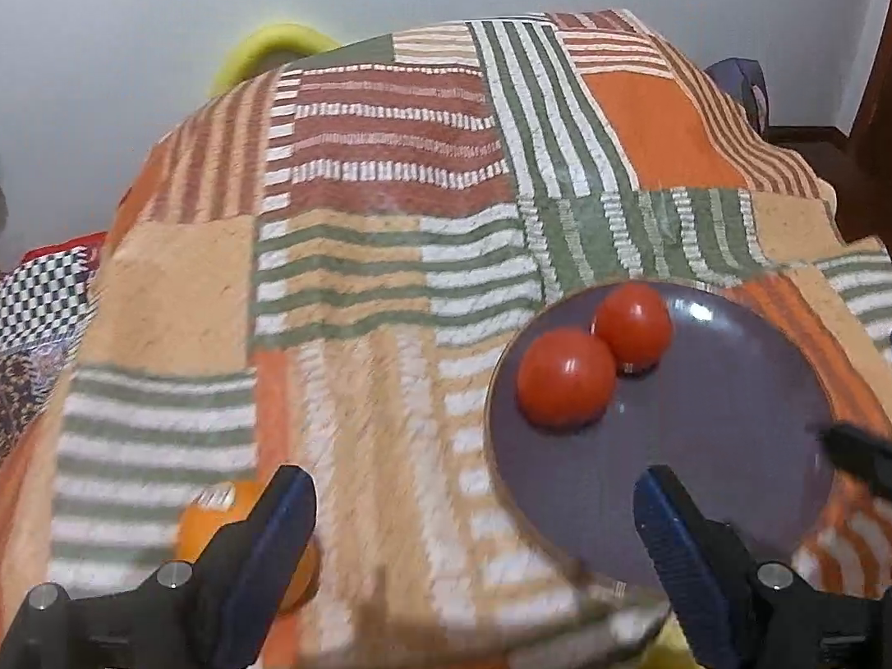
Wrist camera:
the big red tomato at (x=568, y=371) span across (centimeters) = 4.9
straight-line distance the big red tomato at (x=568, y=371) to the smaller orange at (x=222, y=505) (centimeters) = 17.1
